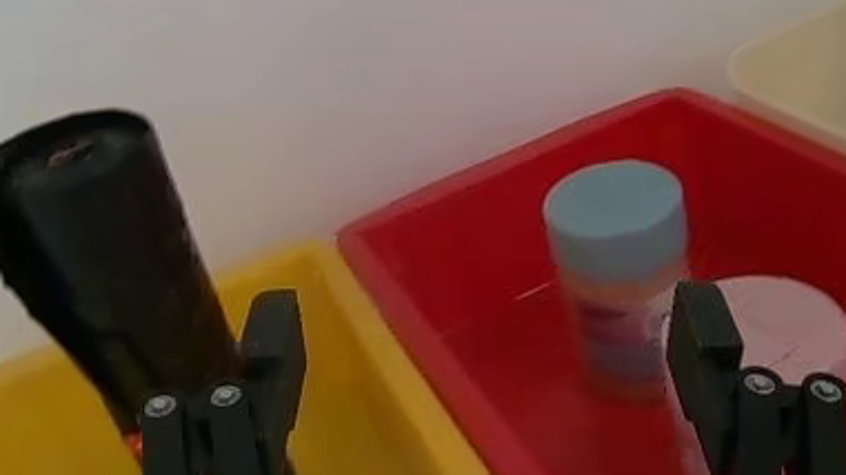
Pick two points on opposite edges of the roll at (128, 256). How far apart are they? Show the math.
Real span ≈ 5.0 cm
Edges: (35, 319), (187, 218)
Span in pixels = √((187 - 35)² + (319 - 218)²) = 182 px
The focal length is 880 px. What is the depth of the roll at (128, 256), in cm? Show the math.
Distance from the camera = focal length · real span / span in pixels = 880 · 5.0 / 182 = 24.2 cm
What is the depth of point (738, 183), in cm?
38.1
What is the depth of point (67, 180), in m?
0.229
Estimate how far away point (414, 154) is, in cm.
40.3
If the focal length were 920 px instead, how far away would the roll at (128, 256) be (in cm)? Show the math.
Distance from the camera = focal length · real span / span in pixels = 920 · 5.0 / 182 = 25.3 cm
